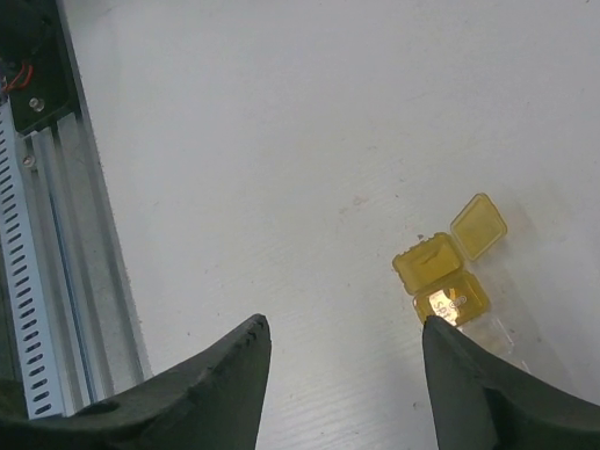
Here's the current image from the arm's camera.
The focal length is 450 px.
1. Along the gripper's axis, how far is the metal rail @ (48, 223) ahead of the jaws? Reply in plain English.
Approximately 214 millimeters.
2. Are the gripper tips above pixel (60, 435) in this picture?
Yes.
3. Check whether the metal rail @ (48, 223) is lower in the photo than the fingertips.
No.
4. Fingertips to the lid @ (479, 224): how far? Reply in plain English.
About 144 millimeters.
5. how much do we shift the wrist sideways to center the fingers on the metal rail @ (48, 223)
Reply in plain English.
It's 277 millimeters left.
